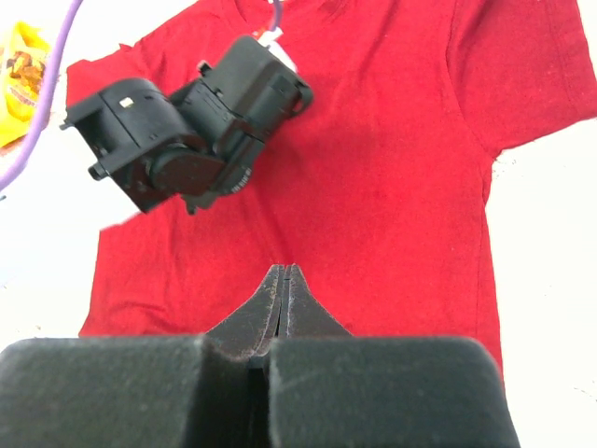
Q: Are the camera and pixel (86, 178) separated by more than 0.36 metres? Write 1 for yes and 0 for no.
A: 0
Q: Can you estimate how far pixel (435, 396) is from pixel (206, 145)?
A: My estimate is 0.269 metres.
Q: How far away does pixel (435, 396) sit from the point where this was shot?
A: About 0.030 metres.
